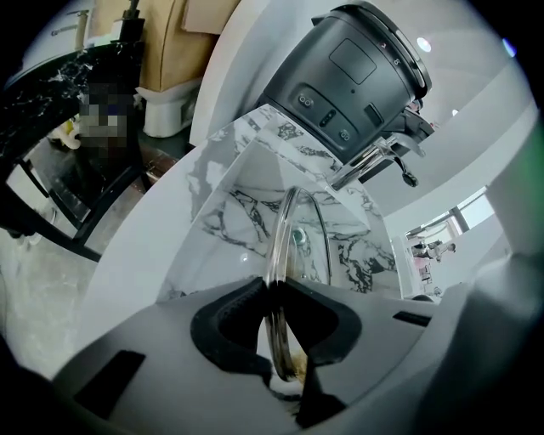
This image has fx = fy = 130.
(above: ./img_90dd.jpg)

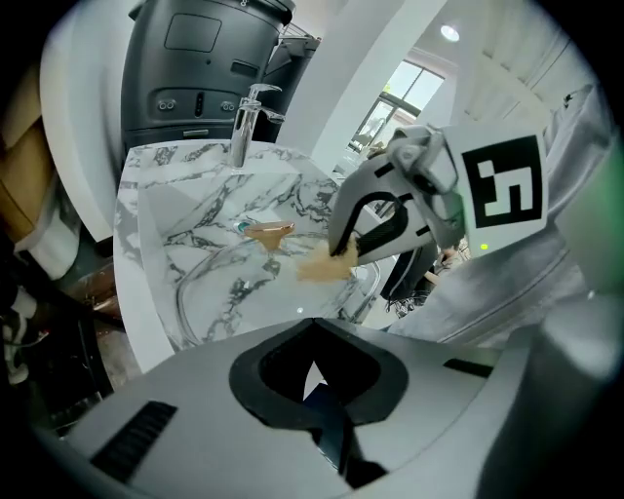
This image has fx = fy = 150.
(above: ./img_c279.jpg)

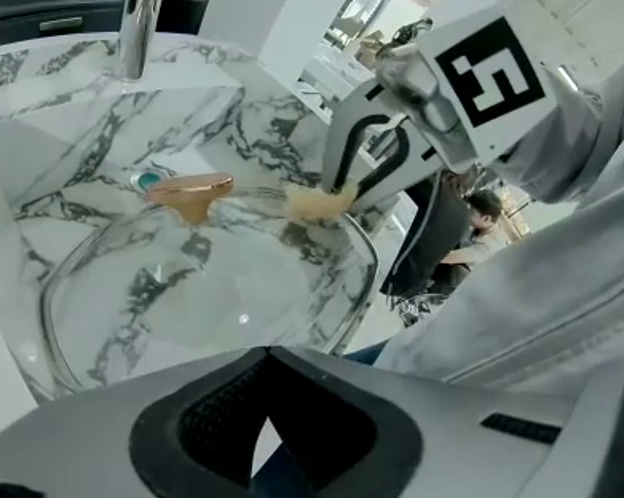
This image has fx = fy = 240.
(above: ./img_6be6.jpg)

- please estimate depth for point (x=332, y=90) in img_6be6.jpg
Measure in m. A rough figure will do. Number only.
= 0.66
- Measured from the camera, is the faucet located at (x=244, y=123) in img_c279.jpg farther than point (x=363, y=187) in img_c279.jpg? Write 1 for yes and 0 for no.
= 1
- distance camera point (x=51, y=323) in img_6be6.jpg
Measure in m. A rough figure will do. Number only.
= 0.16
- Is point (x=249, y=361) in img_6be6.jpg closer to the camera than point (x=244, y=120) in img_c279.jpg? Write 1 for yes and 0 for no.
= 1
